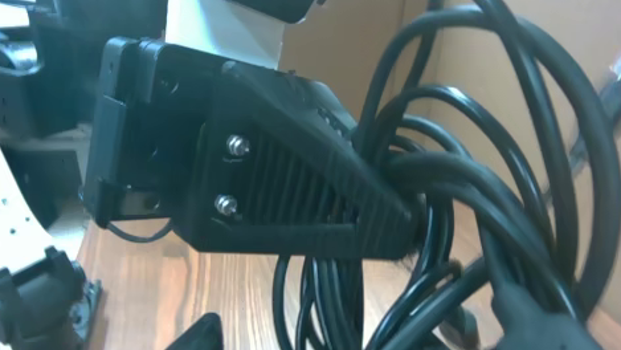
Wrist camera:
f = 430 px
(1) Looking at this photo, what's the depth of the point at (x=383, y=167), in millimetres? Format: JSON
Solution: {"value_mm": 124}
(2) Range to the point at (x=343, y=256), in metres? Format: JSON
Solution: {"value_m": 0.127}
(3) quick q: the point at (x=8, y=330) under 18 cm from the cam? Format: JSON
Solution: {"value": false}
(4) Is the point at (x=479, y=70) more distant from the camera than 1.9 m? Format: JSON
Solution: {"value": false}
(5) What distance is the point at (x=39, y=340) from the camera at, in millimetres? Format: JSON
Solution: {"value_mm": 449}
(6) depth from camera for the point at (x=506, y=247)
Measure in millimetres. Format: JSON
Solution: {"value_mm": 88}
